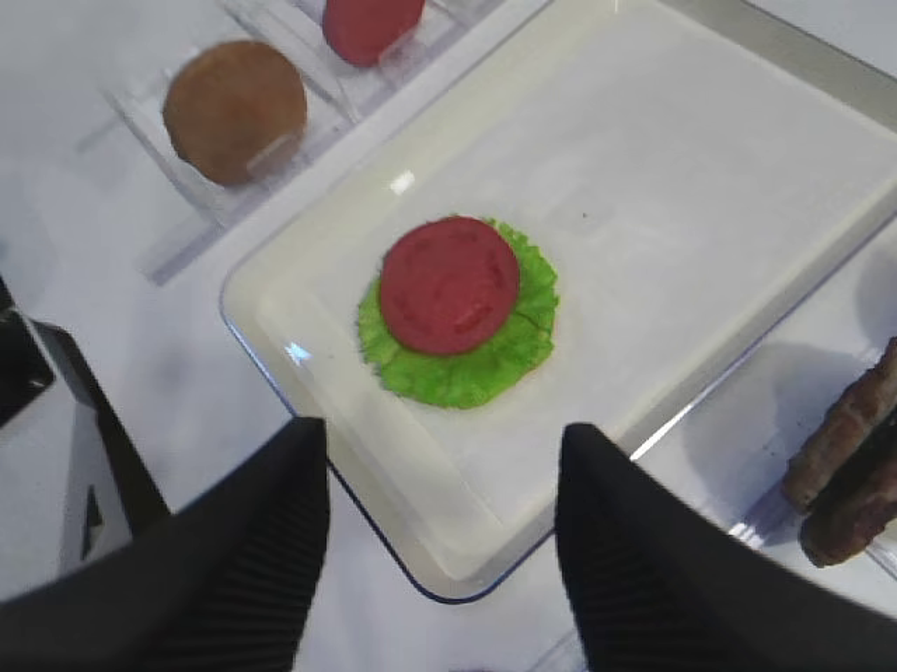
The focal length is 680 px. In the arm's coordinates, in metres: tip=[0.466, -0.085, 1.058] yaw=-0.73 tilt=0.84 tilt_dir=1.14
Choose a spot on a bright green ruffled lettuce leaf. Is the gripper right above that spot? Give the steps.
Bright green ruffled lettuce leaf: at (459, 381)
Spot straight below the gripper: (602, 559)
Gap right in the picture ≈ -0.065 m
Gap up in the picture ≈ 0.089 m
Picture right, in the arm's axes = (cos(yaw), sin(yaw)) = (cos(-0.73), sin(-0.73)) = (0.745, -0.667)
Picture up, in the arm's axes = (-sin(yaw), cos(yaw)) = (0.667, 0.745)
Move = gap right × picture right + gap up × picture up = -0.065 × (0.745, -0.667) + 0.089 × (0.667, 0.745) = (0.011, 0.110) m
Goal = tip + move = (0.466, -0.085) + (0.011, 0.110) = (0.477, 0.025) m
Length of the move = √(0.011² + 0.110²) = 0.111 m
Lined up (within 0.02 m)? 0.111 ≥ 0.02, so no
